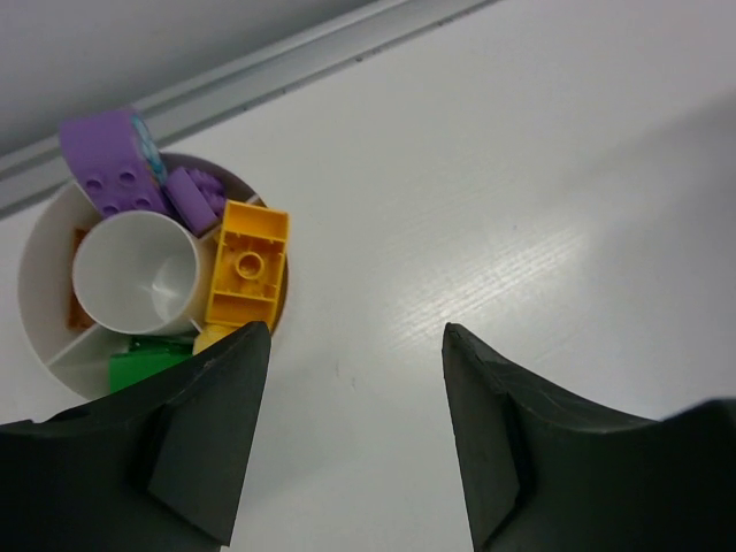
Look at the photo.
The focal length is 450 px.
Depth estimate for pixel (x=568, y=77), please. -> It's roughly 0.387 meters from the lens.
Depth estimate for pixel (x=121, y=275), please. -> It's roughly 0.255 meters from the lens.
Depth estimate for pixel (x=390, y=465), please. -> It's roughly 0.323 meters from the lens.
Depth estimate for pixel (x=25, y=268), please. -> It's roughly 0.245 meters from the lens.
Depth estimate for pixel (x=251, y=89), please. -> It's roughly 0.383 meters from the lens.
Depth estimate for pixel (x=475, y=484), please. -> It's roughly 0.104 meters from the lens.
